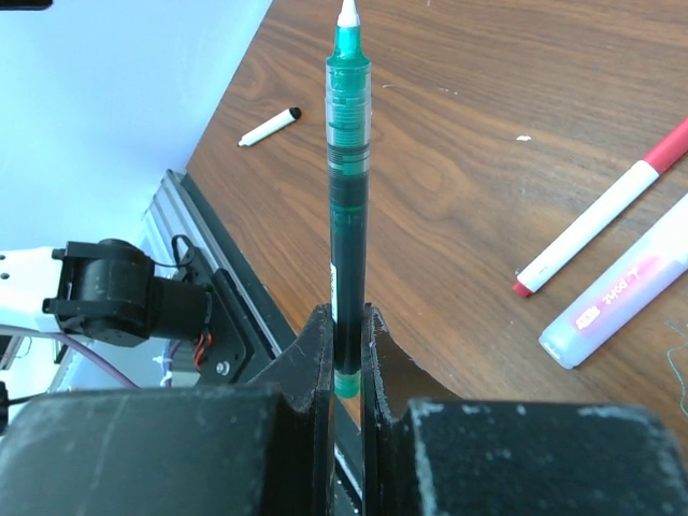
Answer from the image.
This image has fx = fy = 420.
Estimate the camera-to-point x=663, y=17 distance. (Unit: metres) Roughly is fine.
0.23 metres
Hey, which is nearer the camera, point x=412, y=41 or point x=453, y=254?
point x=453, y=254
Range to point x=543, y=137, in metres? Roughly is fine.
0.26 metres
